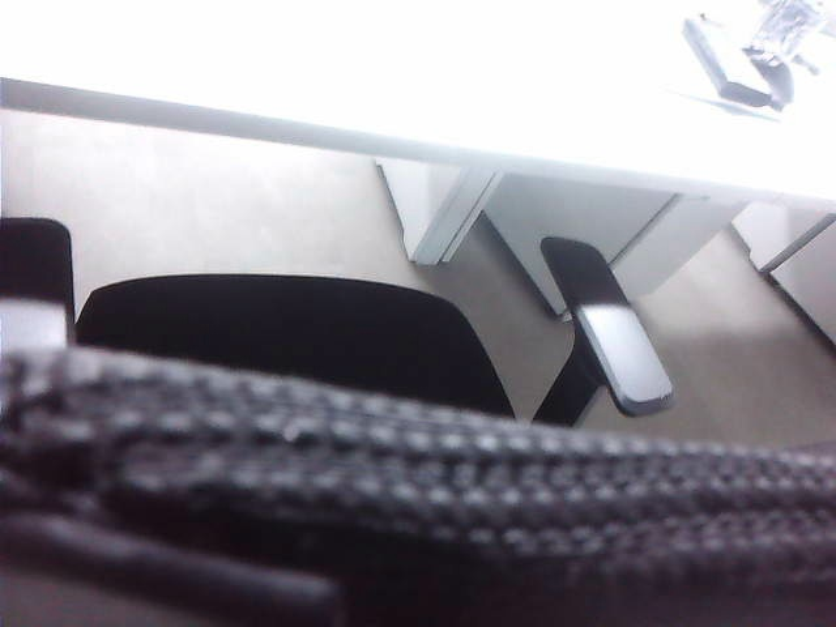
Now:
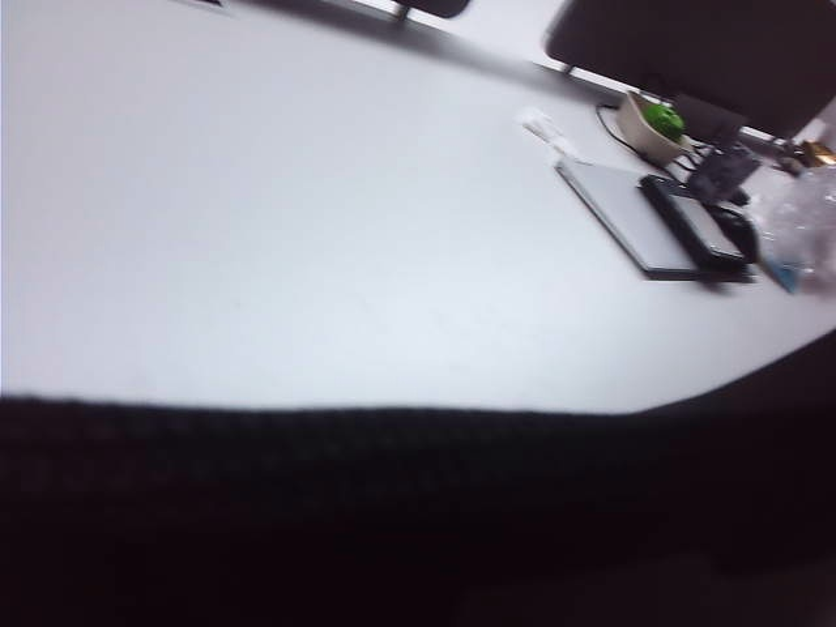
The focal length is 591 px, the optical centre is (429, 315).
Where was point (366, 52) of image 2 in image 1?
out of view
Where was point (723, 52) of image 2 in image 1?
out of view
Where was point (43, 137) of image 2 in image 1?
out of view
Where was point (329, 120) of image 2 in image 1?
out of view
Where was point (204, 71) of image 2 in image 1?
out of view
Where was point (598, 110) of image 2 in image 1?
out of view
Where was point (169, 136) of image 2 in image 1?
out of view
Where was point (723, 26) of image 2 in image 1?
out of view
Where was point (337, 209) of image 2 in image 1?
out of view
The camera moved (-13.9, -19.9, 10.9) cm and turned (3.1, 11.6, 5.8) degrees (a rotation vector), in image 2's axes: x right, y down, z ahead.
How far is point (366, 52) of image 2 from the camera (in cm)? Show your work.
In image 1: out of view, so can't triangulate
Estimated depth: about 77.0 cm
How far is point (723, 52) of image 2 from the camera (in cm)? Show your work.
In image 1: out of view, so can't triangulate
Estimated depth: about 120.9 cm
